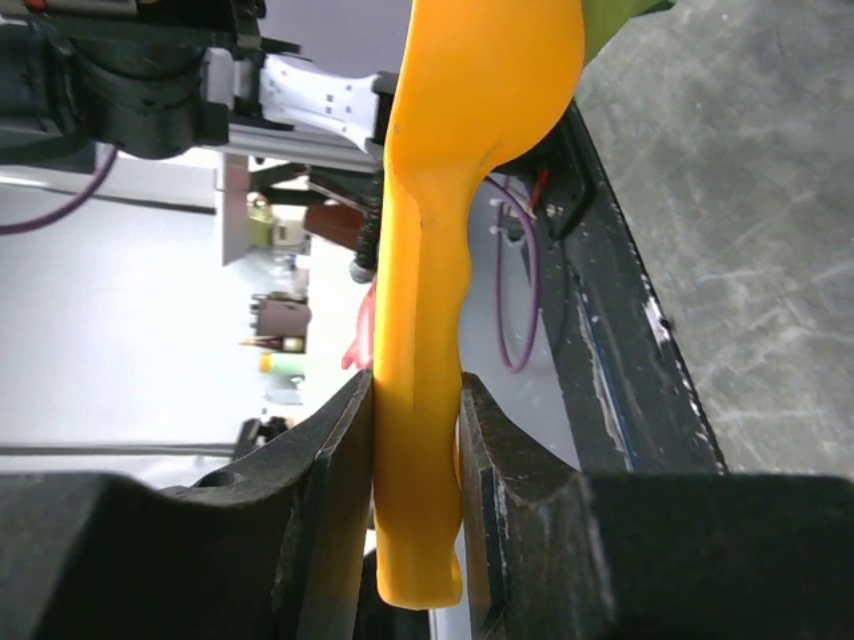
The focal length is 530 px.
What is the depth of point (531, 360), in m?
0.46
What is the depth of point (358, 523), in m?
0.11
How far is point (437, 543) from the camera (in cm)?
12.5
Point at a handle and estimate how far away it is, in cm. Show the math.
Position in the image: (424, 267)
Opposite edges: (412, 608), (429, 175)
Apparent span = sqrt((429 - 412)^2 + (608 - 175)^2) = 433 px
Actual span ≈ 10.4 cm
Depth = focal length * actual span / apparent span = 530 * 10.4 / 433 = 12.7 cm
